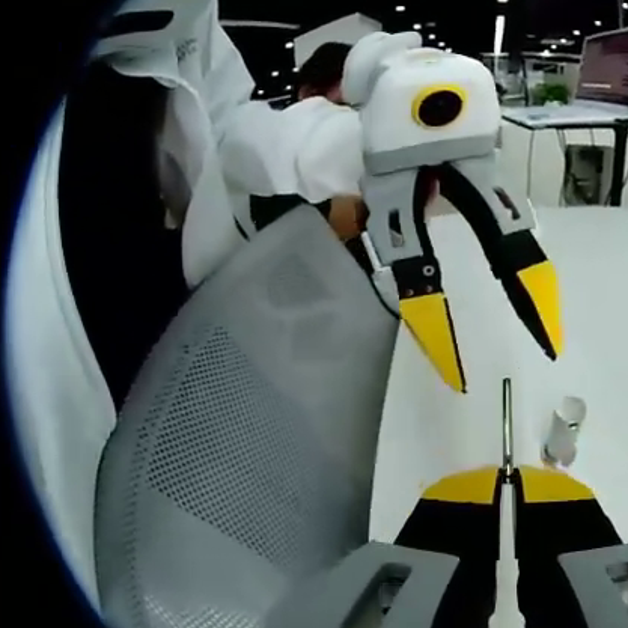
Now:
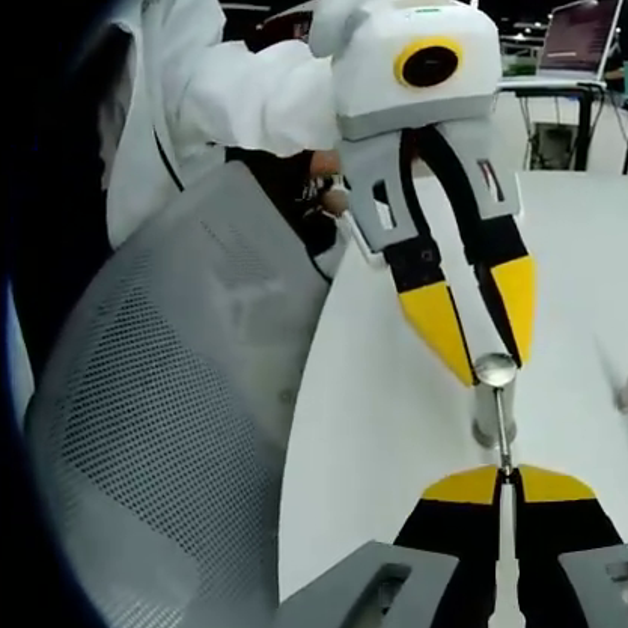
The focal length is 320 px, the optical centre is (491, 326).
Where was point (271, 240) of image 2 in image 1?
[345, 279]
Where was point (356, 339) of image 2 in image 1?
[431, 373]
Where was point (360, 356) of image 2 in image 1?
[437, 388]
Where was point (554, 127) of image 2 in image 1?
[587, 148]
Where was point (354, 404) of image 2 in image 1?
[435, 431]
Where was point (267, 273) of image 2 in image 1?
[343, 310]
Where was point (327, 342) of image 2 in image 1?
[404, 375]
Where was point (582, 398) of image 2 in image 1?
[626, 426]
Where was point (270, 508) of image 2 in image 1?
[350, 520]
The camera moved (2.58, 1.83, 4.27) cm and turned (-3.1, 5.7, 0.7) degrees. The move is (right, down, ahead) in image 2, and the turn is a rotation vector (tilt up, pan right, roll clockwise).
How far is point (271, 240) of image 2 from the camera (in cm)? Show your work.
In image 1: (345, 279)
Lens distortion: too large to triangulate
Depth ≈ 23.9 cm
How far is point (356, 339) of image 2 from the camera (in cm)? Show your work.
In image 1: (431, 373)
Lens distortion: too large to triangulate
Depth ≈ 24.3 cm
